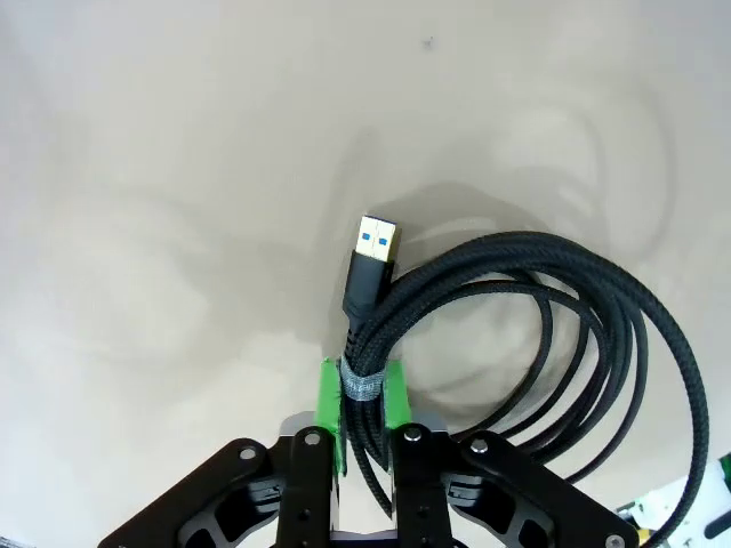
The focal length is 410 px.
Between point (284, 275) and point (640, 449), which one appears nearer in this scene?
point (284, 275)

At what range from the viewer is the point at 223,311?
0.147 m

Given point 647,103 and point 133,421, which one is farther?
point 133,421

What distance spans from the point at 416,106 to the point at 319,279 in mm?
66

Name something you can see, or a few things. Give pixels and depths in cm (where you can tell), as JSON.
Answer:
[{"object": "USB plug", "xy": [371, 257], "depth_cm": 12.6}, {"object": "cable", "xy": [428, 295]}]

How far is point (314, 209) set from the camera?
0.130m

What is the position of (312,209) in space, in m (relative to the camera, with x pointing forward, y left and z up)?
(0.130, 0.016, 0.023)

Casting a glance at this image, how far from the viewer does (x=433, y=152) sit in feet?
0.402

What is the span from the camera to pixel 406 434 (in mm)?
107

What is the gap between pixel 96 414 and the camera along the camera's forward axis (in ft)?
0.570

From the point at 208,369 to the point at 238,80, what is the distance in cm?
11.2

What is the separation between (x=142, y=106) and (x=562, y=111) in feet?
0.440

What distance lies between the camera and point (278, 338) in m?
0.154

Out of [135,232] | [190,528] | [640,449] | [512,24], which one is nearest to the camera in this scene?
[190,528]

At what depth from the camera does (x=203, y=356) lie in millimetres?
157

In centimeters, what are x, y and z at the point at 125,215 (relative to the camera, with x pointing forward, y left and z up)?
(12.5, 8.2, 2.3)

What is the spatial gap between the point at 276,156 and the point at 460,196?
6.0cm

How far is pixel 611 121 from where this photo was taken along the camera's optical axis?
0.118 m
